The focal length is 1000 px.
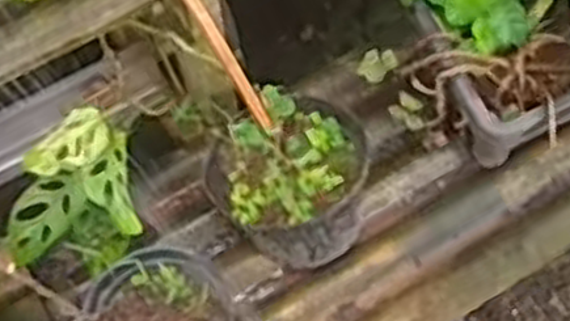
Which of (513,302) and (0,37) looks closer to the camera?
(0,37)

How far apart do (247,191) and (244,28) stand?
84.2 cm

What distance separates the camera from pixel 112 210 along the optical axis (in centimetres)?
103.4

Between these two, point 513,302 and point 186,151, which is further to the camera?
point 513,302

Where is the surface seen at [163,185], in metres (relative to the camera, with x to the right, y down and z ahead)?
(-0.147, 0.030, 1.223)

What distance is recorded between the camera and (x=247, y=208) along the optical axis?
1022 millimetres

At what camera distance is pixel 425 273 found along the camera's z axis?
1.110 metres

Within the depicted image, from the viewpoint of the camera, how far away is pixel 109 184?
103.2 centimetres

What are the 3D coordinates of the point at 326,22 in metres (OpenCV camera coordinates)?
(0.079, -0.259, 1.880)

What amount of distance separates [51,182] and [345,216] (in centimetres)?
32.2

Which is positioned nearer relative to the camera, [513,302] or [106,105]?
[106,105]

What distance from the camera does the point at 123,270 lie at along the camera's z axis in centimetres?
104.6

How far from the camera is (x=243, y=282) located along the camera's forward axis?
3.766ft

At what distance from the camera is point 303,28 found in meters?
1.859

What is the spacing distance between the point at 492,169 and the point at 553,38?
0.176 metres

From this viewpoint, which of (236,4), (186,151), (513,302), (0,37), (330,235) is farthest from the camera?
(236,4)

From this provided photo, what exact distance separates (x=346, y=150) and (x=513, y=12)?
0.235 metres

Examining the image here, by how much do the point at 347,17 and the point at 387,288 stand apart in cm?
89.5

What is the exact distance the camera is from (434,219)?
1144mm

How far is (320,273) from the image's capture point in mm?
1131

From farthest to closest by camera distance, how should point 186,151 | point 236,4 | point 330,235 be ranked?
point 236,4 → point 186,151 → point 330,235

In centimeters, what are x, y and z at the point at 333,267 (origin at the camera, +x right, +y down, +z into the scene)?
(5.5, 12.2, 112.6)

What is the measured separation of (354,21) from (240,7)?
23.2cm
